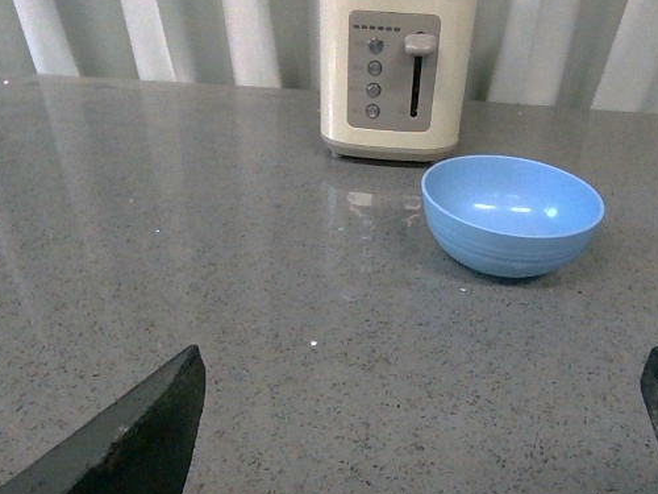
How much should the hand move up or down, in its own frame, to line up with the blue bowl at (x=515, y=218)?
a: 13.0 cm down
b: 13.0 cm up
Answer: a
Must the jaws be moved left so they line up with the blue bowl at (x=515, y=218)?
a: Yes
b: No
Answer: b
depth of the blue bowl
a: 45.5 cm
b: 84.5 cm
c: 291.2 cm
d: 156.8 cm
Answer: a
